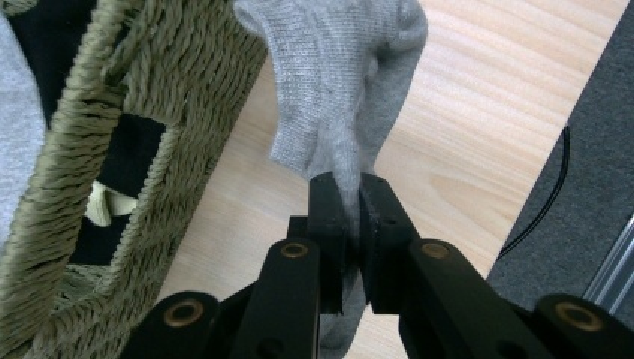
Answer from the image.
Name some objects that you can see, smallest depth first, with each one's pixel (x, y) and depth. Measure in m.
1. gray cloth: [343, 69], 0.120 m
2. green woven basket: [192, 68], 0.127 m
3. black cable: [565, 153], 0.852 m

